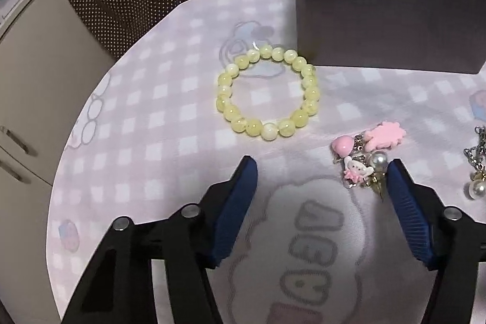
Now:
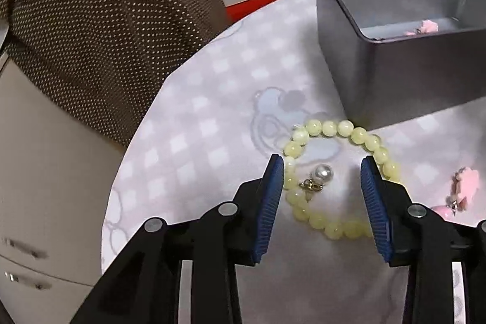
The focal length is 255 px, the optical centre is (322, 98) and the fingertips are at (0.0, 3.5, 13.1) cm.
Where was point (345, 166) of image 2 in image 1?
[280, 84]
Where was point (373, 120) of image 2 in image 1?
[316, 56]
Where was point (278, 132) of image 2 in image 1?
[240, 51]
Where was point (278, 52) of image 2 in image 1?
out of view
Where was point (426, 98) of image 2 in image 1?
[373, 50]
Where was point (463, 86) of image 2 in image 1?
[418, 51]
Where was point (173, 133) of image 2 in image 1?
[167, 41]
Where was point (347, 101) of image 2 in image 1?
[299, 36]
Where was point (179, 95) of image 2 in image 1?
[183, 16]
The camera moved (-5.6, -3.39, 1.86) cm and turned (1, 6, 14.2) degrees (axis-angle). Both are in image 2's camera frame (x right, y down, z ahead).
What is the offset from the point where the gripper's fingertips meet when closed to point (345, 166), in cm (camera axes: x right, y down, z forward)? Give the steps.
Match in image 1: (280, 84)
Lens distortion: small
With the camera's turn undone = (280, 84) rotated by (-1, -6, -14.2) degrees = (251, 102)
Disparity in x = 251 − 345 = -94 px
Pixels from centre = 251 − 322 = -71 px
Depth = (focal length × move right − pixels from centre × move ahead) / disparity = (255 × (-5.6) − (-71) × 1.86) / (-94) = (-1428 − (-132.06)) / (-94) = -1295.94 / (-94) = 13.8 cm
Right of the camera = (x − centre x) × depth / focal length = (345 − 322) × 13.8 / 255 = 1.2 cm
Down from the camera = (y − centre y) × depth / focal length = (166 − 98) × 13.8 / 255 = 3.7 cm
Offset = (right, down, depth) − fingertips = (1.2, 3.7, 13.8) − (0.0, 3.5, 13.1) = (1.2, 0.2, 0.7) cm
Between the fingers? maybe
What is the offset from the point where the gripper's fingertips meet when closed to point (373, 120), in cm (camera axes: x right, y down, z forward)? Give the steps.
Match in image 1: (316, 56)
Lens distortion: small
With the camera's turn undone = (316, 56) rotated by (-1, -6, -14.2) degrees = (280, 66)
Disparity in x = 280 − 373 = -93 px
Pixels from centre = 280 − 322 = -42 px
Depth = (focal length × move right − pixels from centre × move ahead) / disparity = (255 × (-5.6) − (-42) × 1.86) / (-93) = (-1428 − (-78.12)) / (-93) = -1349.88 / (-93) = 14.5 cm
Right of the camera = (x − centre x) × depth / focal length = (373 − 322) × 14.5 / 255 = 2.9 cm
Down from the camera = (y − centre y) × depth / focal length = (120 − 98) × 14.5 / 255 = 1.3 cm
Offset = (right, down, depth) − fingertips = (2.9, 1.3, 14.5) − (0.0, 3.5, 13.1) = (2.9, -2.2, 1.4) cm
Between the fingers? no
